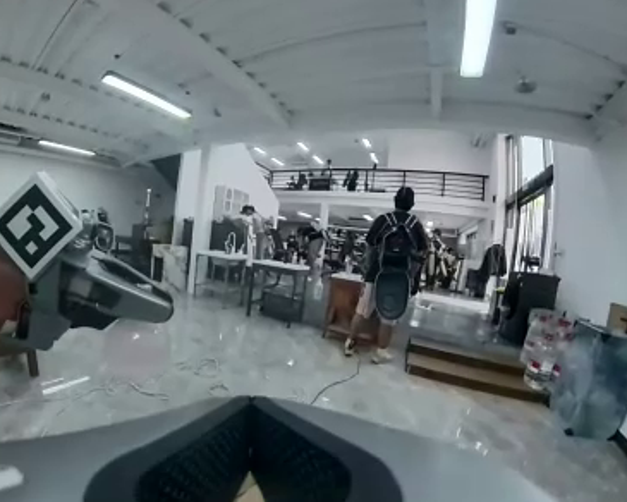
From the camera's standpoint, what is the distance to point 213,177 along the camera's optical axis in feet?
14.101

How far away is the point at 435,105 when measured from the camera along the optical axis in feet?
8.259

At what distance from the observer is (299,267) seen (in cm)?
321.5

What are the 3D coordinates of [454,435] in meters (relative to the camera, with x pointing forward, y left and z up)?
(1.417, -0.972, -1.149)

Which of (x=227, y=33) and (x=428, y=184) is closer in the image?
(x=227, y=33)

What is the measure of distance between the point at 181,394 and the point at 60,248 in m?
1.657

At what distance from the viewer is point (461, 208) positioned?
23.330 feet

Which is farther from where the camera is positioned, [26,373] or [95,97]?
[95,97]

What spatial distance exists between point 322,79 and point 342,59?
412mm

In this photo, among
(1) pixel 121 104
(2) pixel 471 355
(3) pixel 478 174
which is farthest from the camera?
(3) pixel 478 174

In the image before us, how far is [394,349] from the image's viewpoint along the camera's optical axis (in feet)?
9.551

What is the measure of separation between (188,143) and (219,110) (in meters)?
1.206

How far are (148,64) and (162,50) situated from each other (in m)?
0.330

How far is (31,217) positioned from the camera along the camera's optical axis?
0.448 feet

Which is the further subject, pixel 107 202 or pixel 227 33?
pixel 107 202

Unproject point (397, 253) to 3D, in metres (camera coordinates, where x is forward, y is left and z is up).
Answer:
(2.358, -0.755, -0.018)

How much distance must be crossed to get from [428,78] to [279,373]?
3061 millimetres

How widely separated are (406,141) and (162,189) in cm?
693.9

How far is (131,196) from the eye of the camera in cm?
501.1

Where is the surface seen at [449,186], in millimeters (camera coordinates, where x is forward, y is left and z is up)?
(7240, -3874, 1824)

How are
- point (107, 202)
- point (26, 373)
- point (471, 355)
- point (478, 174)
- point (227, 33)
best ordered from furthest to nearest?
point (478, 174)
point (107, 202)
point (471, 355)
point (227, 33)
point (26, 373)

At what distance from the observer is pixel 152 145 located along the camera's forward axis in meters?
4.372

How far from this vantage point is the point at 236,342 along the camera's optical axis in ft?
7.867
